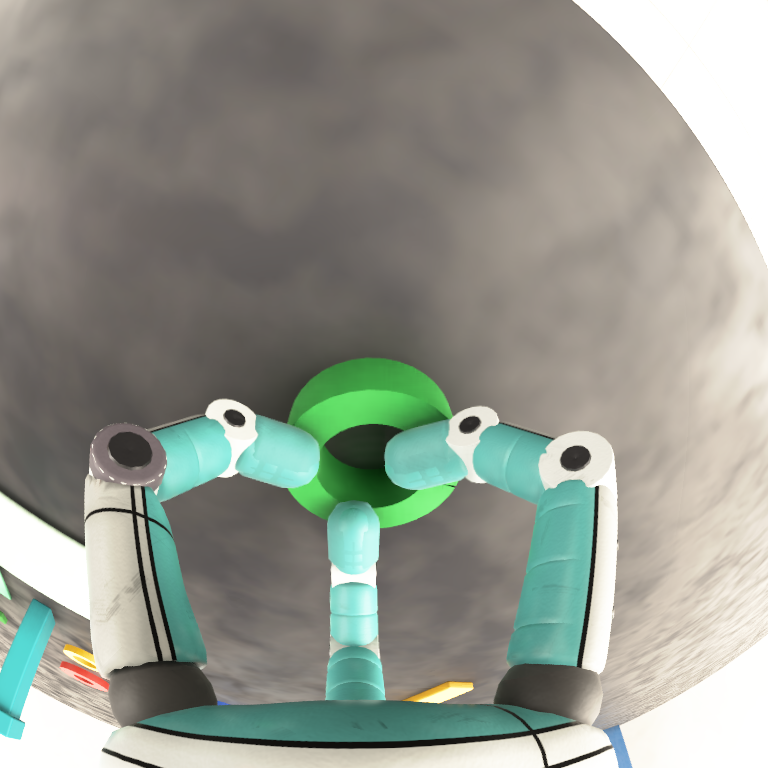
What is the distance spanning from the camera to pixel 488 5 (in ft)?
0.204

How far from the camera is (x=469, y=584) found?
0.173 metres

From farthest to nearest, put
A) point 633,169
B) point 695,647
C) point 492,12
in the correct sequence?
1. point 695,647
2. point 633,169
3. point 492,12

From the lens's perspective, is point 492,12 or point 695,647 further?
point 695,647

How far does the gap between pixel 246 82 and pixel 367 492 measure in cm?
12.2

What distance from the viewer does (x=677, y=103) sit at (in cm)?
68.5

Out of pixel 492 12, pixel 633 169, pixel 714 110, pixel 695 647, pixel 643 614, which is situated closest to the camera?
pixel 492 12

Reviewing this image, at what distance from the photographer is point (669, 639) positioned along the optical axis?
0.315 meters

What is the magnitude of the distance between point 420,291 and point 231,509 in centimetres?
10.7

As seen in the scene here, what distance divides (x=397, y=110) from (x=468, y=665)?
333 millimetres

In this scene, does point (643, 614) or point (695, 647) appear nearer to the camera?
point (643, 614)

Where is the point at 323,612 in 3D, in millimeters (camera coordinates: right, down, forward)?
(-32, 122, 181)

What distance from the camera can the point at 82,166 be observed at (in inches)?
2.92

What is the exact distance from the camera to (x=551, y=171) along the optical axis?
0.085 metres

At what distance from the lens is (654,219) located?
91 mm

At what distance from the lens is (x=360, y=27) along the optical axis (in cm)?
6.6

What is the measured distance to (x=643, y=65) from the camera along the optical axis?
0.640m

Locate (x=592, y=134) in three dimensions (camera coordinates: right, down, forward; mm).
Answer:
(57, -68, 80)

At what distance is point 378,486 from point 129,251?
105 mm

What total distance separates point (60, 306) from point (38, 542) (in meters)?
0.157

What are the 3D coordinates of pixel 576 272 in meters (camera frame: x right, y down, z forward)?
(0.056, -0.032, 0.100)

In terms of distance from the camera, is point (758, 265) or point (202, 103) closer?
point (202, 103)

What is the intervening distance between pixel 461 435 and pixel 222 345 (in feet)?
0.231
